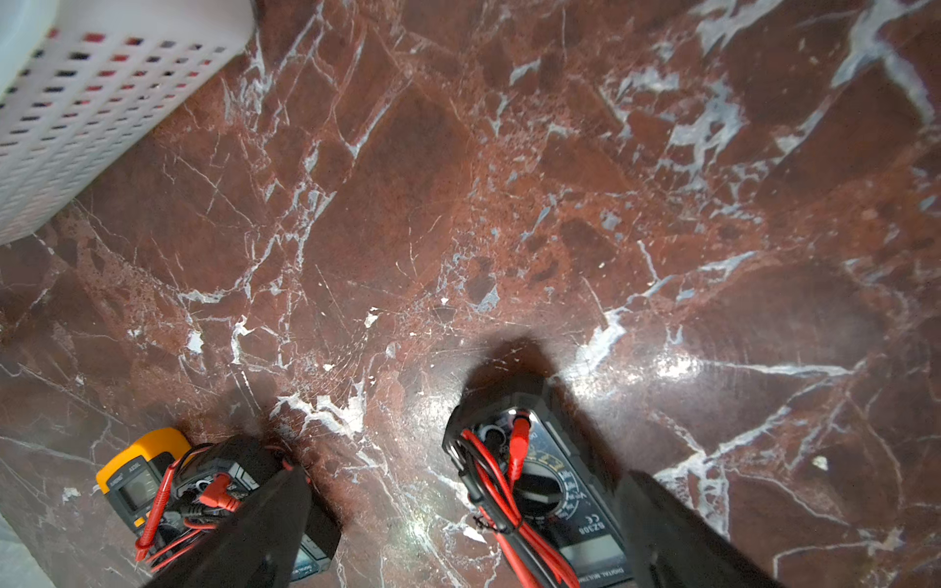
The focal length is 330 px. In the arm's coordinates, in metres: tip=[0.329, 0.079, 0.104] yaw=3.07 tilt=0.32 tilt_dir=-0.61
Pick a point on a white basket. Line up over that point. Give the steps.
White basket: at (122, 58)
Spot straight below the gripper: (510, 339)
Gap right in the image ~ -0.152 m
Gap up in the image ~ 0.121 m
Image right, in the arm's axes = (cos(yaw), sin(yaw)) = (cos(3.07), sin(3.07)) = (-0.997, 0.072)
Image up, in the arm's axes = (-sin(yaw), cos(yaw)) = (-0.072, -0.997)
Move = gap right * image right + gap up * image up = -0.152 * (-0.997, 0.072) + 0.121 * (-0.072, -0.997) = (0.143, -0.132) m
Target = tip + move = (0.329, 0.079) + (0.143, -0.132) = (0.472, -0.053) m
Distance to move = sqrt(0.143**2 + (-0.132)**2) = 0.195 m
Already lined up (within 0.02 m)? 0.195 >= 0.02, so no
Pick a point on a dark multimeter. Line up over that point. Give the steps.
Dark multimeter: at (129, 478)
Spot straight below the gripper: (510, 339)
Gap right in the image ~ -0.303 m
Gap up in the image ~ -0.142 m
Image right, in the arm's axes = (cos(yaw), sin(yaw)) = (cos(3.07), sin(3.07)) = (-0.997, 0.072)
Image up, in the arm's axes = (-sin(yaw), cos(yaw)) = (-0.072, -0.997)
Move = gap right * image right + gap up * image up = -0.303 * (-0.997, 0.072) + (-0.142) * (-0.072, -0.997) = (0.312, 0.120) m
Target = tip + move = (0.329, 0.079) + (0.312, 0.120) = (0.641, 0.199) m
Distance to move = sqrt(0.312**2 + 0.120**2) = 0.334 m
Already lined up (within 0.02 m)? 0.334 >= 0.02, so no
